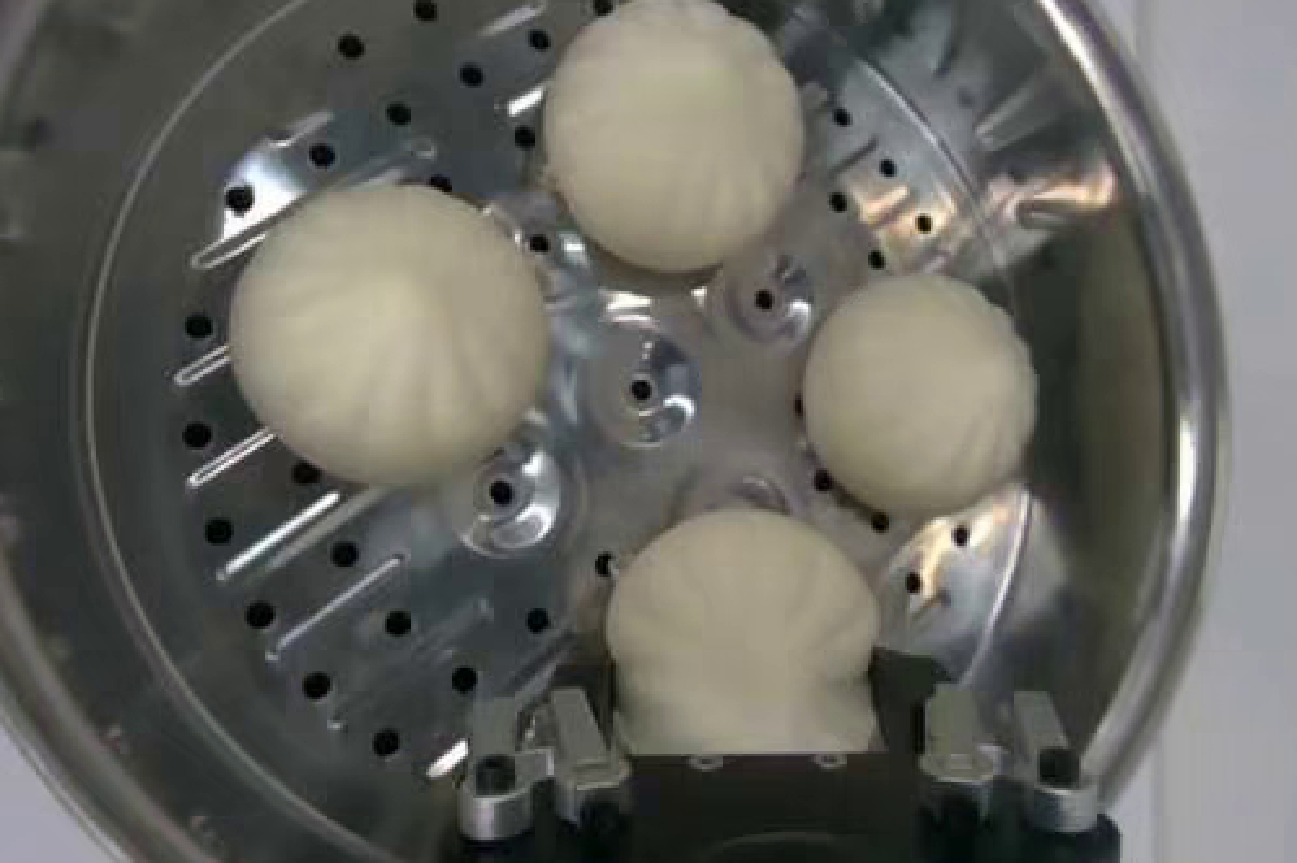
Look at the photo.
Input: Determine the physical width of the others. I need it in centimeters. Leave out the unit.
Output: 6.8
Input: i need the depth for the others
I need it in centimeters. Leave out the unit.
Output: 18.7
